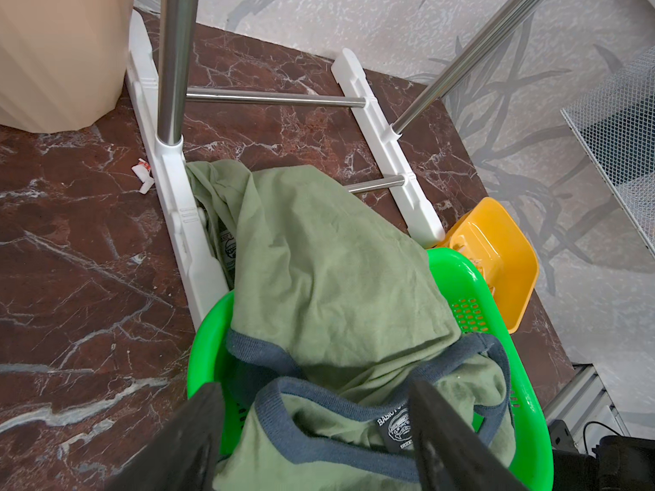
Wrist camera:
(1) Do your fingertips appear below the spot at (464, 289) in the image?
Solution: Yes
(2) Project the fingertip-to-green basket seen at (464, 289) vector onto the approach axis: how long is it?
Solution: 258 mm
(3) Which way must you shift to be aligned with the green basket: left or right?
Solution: Right
